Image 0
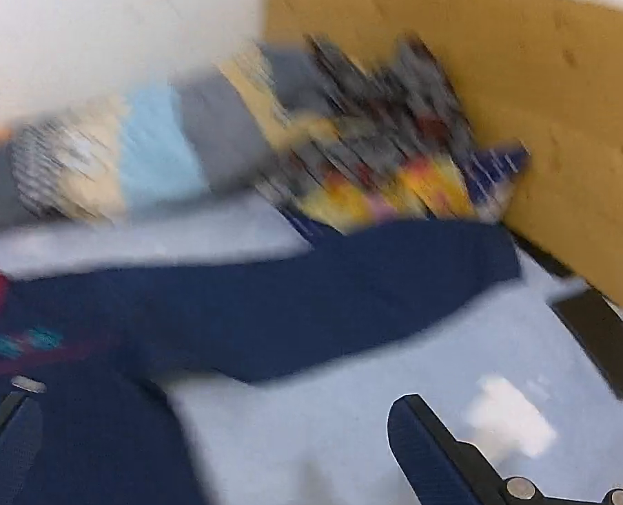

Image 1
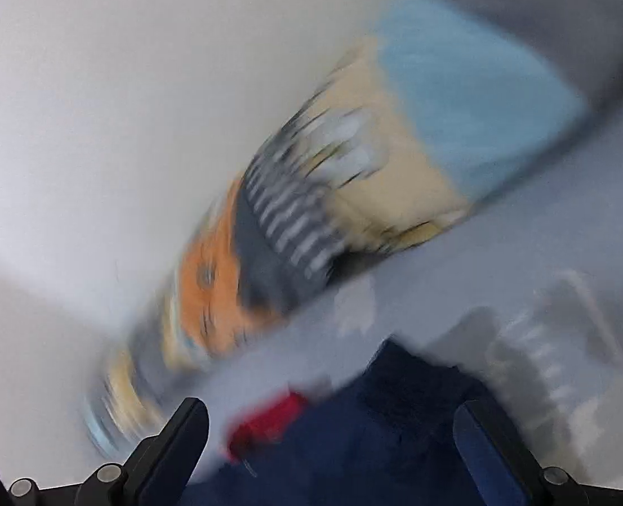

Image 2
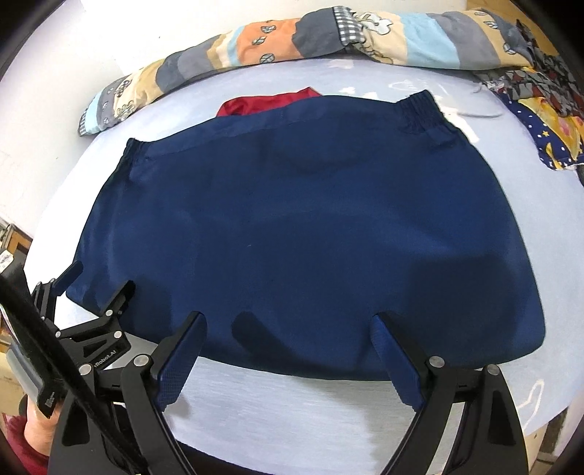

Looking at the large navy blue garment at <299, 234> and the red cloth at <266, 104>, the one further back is the red cloth.
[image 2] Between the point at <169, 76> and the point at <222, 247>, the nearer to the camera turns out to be the point at <222, 247>.
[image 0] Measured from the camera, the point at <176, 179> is 25.1 inches away.
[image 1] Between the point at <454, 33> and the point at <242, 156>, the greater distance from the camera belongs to the point at <242, 156>.
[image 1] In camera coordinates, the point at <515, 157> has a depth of 9.0 inches.
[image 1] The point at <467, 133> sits 9.5 inches from the camera.
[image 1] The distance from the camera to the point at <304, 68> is 29.7 inches.
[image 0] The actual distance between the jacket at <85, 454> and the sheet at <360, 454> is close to 8.8 inches.
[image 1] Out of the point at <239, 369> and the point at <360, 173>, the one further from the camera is the point at <239, 369>.
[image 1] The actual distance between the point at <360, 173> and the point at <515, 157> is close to 5.3 inches.
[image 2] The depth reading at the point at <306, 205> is 7.0 inches.
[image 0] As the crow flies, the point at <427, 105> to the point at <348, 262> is 11.6 inches.
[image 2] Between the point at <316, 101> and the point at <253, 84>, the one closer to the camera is the point at <316, 101>.
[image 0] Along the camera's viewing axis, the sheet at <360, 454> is 12.6 inches out.
